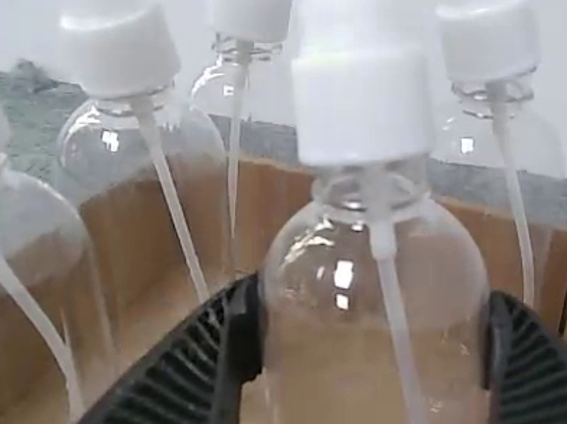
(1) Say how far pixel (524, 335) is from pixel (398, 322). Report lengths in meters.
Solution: 0.022
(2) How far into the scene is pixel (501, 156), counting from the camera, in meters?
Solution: 0.170
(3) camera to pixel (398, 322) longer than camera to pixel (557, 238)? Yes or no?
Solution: No.
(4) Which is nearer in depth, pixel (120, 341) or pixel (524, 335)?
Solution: pixel (524, 335)
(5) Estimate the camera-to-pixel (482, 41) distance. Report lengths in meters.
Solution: 0.144
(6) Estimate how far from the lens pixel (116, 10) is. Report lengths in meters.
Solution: 0.147
